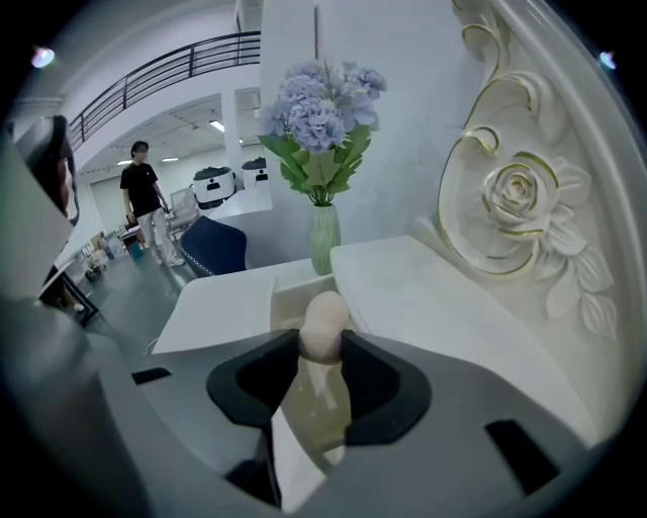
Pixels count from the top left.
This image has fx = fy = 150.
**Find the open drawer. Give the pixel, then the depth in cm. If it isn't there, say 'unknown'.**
(x=288, y=303), 16.5 cm

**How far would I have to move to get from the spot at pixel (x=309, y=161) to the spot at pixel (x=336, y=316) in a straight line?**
About 14.4 cm, straight-line.

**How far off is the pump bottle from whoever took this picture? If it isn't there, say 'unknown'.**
unknown

